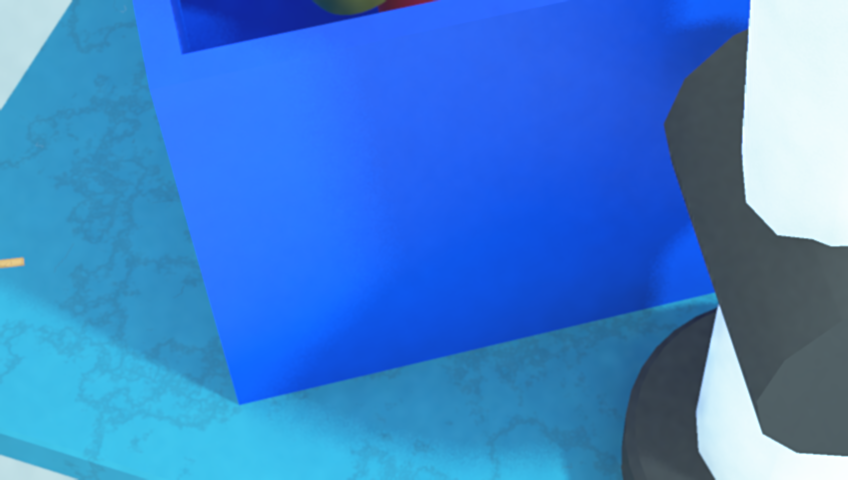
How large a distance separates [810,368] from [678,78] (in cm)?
15.6

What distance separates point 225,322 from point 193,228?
0.07 m

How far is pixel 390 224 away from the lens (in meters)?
0.63

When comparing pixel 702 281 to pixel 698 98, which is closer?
pixel 698 98

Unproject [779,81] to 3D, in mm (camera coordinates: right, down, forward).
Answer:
(101, -45, 438)

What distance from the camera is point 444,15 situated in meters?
0.55

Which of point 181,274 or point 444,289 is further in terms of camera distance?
point 181,274

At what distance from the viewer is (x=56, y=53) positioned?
0.84 m

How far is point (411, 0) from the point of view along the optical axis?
0.78 metres

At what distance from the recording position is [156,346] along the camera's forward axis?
731mm

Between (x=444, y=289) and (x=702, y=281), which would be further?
(x=702, y=281)

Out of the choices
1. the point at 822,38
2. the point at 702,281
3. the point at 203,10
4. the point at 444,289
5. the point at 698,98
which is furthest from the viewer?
the point at 203,10

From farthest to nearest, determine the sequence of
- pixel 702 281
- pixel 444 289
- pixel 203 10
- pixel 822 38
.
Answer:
pixel 203 10
pixel 702 281
pixel 444 289
pixel 822 38

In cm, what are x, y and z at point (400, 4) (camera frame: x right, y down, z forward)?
(-1.2, -11.9, 78.4)

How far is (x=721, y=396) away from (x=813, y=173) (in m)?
0.17

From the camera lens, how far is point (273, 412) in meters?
0.71

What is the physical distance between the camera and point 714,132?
524 mm

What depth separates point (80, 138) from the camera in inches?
31.76

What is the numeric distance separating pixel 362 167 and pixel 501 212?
0.07 metres

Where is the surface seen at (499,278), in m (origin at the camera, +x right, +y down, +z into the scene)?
(0.033, 0.017, 0.679)

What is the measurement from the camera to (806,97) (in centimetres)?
43.0

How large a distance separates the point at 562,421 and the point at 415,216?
133 mm

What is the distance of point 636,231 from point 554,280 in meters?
0.04
